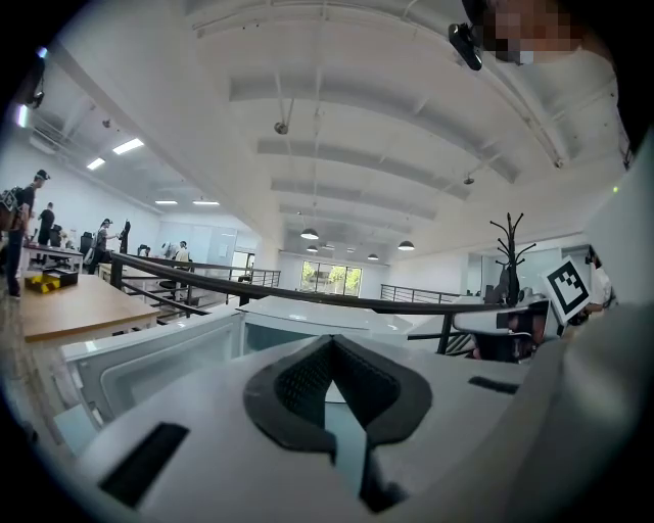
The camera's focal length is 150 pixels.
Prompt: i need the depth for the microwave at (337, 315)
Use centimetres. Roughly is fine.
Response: 47 centimetres.

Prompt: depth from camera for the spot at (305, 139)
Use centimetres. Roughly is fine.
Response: 270 centimetres.

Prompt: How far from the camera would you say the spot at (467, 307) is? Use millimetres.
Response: 975 millimetres.

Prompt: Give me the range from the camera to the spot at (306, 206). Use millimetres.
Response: 5185 millimetres.

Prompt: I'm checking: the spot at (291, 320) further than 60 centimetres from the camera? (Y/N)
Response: N.

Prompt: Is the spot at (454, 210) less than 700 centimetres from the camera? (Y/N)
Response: Y.

